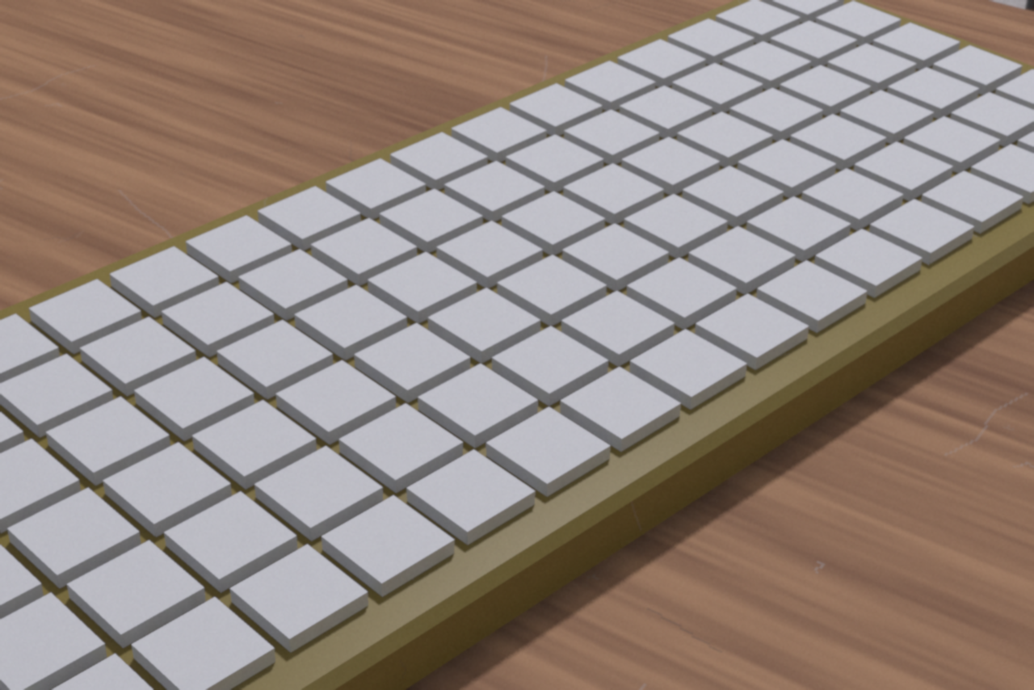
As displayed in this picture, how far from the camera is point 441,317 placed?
1.170ft

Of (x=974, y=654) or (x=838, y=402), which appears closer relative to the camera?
(x=974, y=654)

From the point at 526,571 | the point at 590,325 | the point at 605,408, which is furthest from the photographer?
the point at 590,325

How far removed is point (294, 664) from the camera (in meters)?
0.281

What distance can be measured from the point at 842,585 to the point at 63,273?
190mm

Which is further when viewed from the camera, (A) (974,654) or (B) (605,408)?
(B) (605,408)

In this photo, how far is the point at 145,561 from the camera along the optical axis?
29.6 centimetres

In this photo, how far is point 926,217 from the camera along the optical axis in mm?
390

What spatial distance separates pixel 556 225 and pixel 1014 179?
107mm

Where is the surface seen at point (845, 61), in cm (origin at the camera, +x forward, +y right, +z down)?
(45.4, 8.4, -7.3)

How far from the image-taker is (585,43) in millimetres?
501

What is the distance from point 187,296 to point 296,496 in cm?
7.2

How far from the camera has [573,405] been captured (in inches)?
13.10

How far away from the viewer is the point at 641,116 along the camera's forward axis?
42.9 centimetres

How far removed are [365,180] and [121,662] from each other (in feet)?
0.507

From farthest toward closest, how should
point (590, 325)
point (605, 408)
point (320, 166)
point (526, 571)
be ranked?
point (320, 166) > point (590, 325) > point (605, 408) > point (526, 571)

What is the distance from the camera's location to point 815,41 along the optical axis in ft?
1.521

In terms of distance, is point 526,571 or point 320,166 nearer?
point 526,571

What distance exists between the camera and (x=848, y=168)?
414 millimetres

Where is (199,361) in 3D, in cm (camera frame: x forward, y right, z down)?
(34.3, -6.1, 0.3)

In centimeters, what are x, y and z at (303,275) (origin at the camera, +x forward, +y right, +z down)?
(36.9, -4.4, -1.4)

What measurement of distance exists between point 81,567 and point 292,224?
11.2cm

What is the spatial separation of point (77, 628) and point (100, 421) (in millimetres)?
55
